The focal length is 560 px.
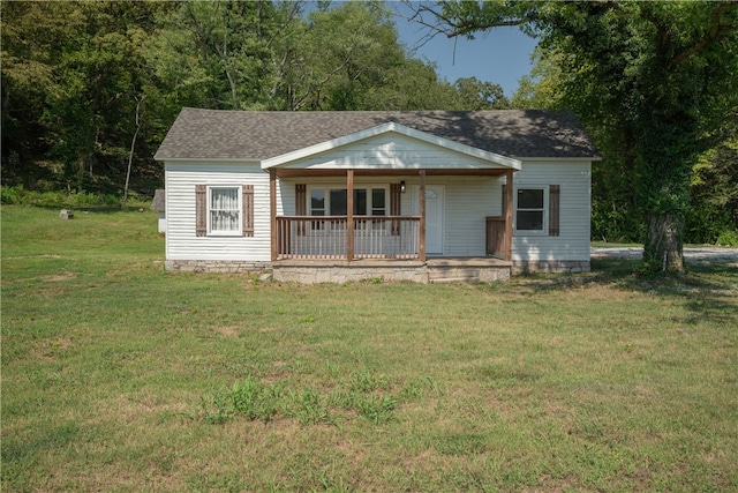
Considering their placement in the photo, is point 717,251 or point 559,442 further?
point 717,251

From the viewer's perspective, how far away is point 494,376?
5.70 m

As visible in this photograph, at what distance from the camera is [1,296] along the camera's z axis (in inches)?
410

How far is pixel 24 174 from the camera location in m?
32.9

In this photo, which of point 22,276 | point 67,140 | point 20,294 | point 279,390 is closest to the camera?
point 279,390

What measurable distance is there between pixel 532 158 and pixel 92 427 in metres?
13.3

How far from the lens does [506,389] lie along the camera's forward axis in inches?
208

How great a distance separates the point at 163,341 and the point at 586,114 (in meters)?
14.3

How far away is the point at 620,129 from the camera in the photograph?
50.5ft

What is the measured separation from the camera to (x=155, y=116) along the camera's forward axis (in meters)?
35.2

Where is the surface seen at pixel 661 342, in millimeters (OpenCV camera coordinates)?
(3781, 1238, 7191)

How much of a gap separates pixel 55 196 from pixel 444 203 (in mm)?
22873

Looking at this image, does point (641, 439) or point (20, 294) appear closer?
point (641, 439)

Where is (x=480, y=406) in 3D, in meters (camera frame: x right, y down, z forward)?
(0.96, 1.39, 4.82)

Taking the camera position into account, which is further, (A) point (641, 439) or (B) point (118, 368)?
(B) point (118, 368)

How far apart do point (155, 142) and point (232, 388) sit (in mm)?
38549

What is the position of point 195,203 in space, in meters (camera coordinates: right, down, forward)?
(-4.85, -1.19, 15.55)

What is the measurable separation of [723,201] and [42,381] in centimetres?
3031

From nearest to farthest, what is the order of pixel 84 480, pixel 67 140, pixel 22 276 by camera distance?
pixel 84 480 → pixel 22 276 → pixel 67 140

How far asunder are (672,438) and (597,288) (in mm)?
8625

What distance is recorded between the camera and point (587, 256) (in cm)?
1562

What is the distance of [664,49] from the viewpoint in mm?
12602

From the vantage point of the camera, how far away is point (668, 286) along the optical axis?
1216 cm
